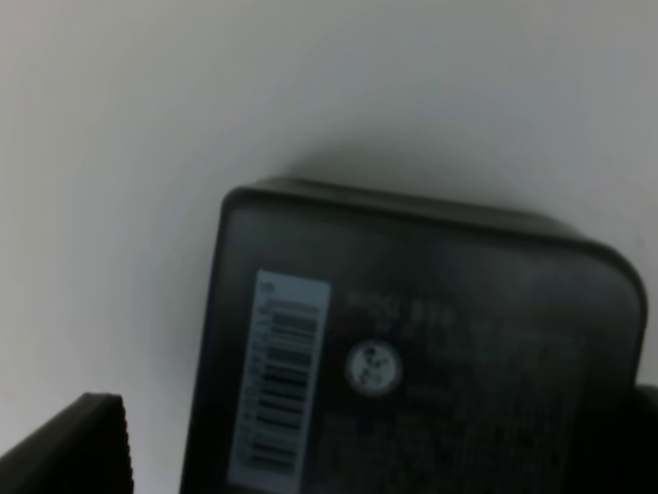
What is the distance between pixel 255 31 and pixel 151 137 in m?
0.028

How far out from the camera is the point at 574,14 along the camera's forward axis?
0.130 meters

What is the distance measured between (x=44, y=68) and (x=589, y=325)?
107mm

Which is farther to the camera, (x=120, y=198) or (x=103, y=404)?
(x=120, y=198)

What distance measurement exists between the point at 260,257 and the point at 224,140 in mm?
41

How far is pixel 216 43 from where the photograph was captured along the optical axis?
136mm

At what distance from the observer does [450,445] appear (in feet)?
0.345

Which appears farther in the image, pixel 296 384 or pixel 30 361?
pixel 30 361

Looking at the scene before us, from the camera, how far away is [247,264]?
10.6 cm

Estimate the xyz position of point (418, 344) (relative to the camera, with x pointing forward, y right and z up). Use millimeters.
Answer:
(104, 13, -14)

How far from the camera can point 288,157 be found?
0.138 meters

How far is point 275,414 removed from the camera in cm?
10.8

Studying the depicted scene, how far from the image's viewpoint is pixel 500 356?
103mm

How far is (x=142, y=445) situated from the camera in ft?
0.354

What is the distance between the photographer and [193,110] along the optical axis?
13.8 cm

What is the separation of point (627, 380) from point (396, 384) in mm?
33

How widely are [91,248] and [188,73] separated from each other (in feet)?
0.127

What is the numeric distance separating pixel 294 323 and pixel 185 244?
0.044 m

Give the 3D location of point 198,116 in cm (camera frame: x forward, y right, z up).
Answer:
(13.8, -2.5, 2.5)

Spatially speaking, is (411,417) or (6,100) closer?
(411,417)

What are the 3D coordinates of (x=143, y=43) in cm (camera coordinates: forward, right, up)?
(13.7, -3.5, 3.8)
